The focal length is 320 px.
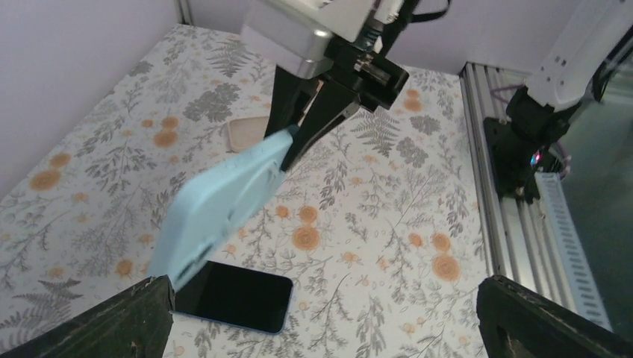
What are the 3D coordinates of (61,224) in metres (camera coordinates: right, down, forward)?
(-0.356, 0.065, 0.444)

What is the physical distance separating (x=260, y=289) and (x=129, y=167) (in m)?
0.30

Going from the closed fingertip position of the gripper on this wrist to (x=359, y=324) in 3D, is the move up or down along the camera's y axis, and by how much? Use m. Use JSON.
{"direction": "down", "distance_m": 0.148}

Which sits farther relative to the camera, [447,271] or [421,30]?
[421,30]

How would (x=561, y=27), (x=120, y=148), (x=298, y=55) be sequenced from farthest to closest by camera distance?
(x=561, y=27) → (x=120, y=148) → (x=298, y=55)

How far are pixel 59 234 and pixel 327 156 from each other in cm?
40.9

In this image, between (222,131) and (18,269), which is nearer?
(18,269)

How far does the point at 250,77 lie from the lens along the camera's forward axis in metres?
0.69

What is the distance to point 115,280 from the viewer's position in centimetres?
40.6

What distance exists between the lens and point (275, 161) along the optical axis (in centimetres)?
21.3

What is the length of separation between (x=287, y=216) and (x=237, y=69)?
15.14 inches

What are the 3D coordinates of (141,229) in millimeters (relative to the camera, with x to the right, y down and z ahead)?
(-248, 72, 451)

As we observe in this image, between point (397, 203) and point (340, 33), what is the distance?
0.41m

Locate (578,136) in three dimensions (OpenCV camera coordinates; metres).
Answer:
(0.539, -0.087, 0.659)

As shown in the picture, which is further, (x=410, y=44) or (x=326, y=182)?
(x=410, y=44)

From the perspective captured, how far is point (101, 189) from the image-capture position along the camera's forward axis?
485mm

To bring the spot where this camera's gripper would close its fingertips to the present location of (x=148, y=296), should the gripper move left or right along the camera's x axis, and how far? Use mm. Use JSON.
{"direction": "left", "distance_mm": 46}

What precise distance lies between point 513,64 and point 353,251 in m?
0.67

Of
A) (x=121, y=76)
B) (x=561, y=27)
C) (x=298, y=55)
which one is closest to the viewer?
(x=298, y=55)

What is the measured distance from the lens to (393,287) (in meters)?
0.43

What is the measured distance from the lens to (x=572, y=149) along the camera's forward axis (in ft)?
2.07

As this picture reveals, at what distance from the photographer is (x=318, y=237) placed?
0.47m

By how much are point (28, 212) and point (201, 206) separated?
476 millimetres

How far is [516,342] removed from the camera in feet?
0.26

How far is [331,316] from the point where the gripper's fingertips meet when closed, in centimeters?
33.8

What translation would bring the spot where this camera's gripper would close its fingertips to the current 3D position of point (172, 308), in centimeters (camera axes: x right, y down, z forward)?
(-4.6, 0.5, 0.2)

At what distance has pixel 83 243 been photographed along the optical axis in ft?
1.42
